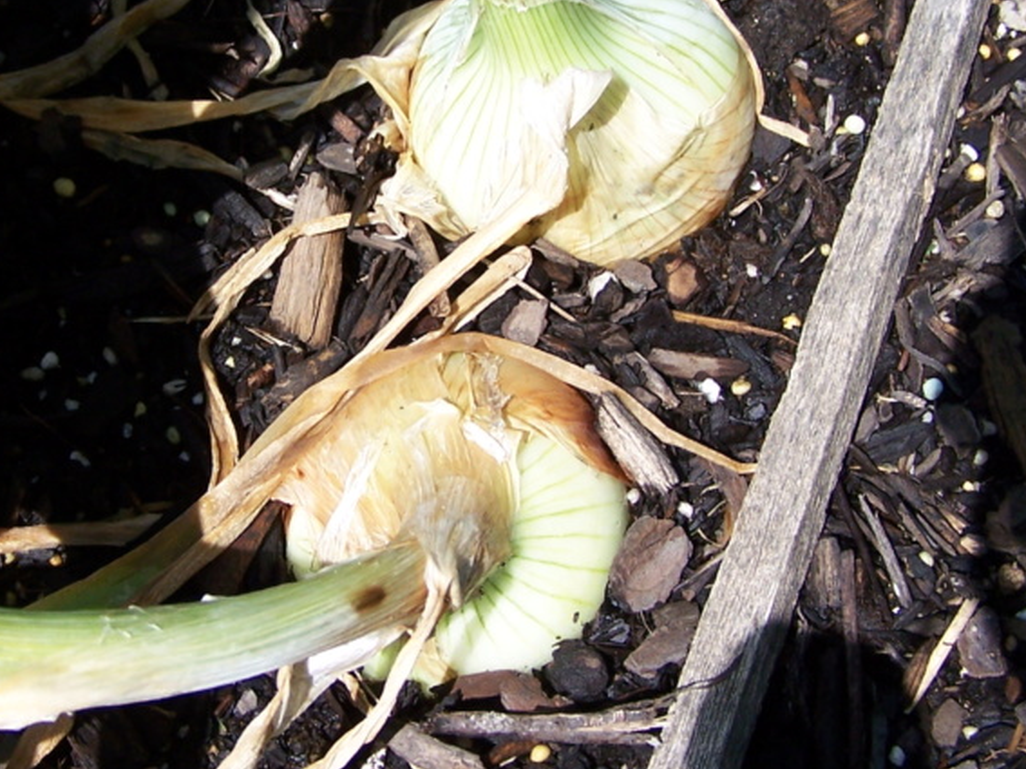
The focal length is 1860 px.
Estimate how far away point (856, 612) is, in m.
0.440
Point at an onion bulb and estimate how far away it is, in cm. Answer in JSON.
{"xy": [578, 105], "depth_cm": 42.2}
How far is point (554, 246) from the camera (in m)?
0.474
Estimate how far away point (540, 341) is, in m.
0.468
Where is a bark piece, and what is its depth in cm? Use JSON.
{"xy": [310, 270], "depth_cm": 47.5}
